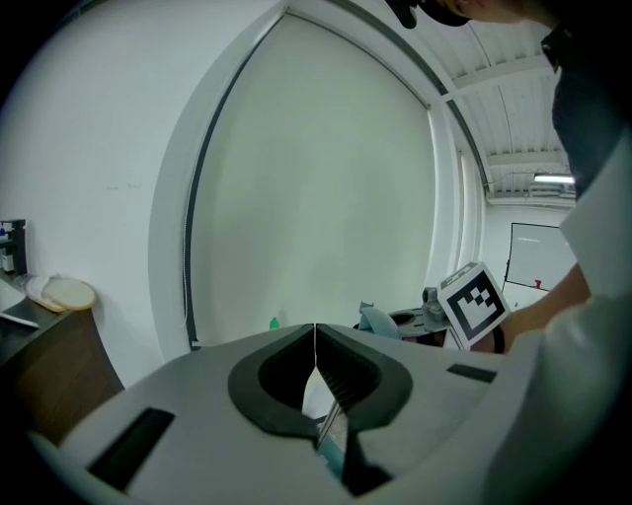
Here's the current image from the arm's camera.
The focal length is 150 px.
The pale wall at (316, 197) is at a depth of 23.2 inches.
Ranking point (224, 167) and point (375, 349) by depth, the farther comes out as point (224, 167).
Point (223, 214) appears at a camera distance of 18.0 inches.
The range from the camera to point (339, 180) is 24.4 inches.
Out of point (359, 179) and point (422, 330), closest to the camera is point (422, 330).
